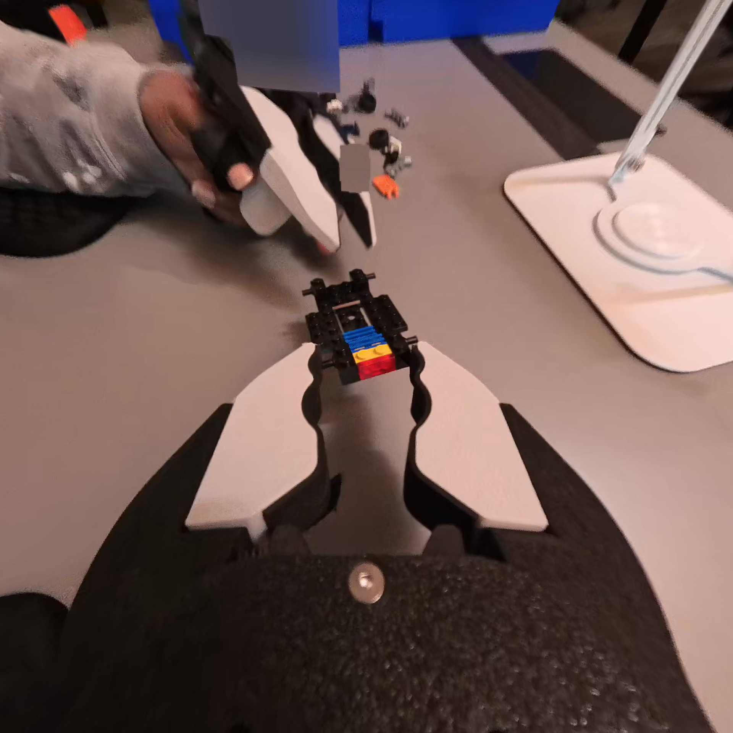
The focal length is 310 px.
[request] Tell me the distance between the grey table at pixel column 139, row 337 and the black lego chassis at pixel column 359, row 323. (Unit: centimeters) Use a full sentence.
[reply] In the real scene, the grey table at pixel column 139, row 337 and the black lego chassis at pixel column 359, row 323 are separated by 16.5 cm, point to point.
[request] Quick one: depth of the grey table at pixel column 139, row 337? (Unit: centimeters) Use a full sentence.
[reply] The grey table at pixel column 139, row 337 appears at a camera distance of 21.5 cm.
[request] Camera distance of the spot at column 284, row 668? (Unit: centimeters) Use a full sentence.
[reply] The spot at column 284, row 668 has a depth from the camera of 4.1 cm.
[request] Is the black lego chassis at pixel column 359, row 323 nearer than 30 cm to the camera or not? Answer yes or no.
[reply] yes
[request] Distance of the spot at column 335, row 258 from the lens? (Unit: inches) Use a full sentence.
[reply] The spot at column 335, row 258 sits 9.9 in from the camera.
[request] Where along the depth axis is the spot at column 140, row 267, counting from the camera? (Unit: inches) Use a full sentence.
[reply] The spot at column 140, row 267 is at a depth of 9.8 in.
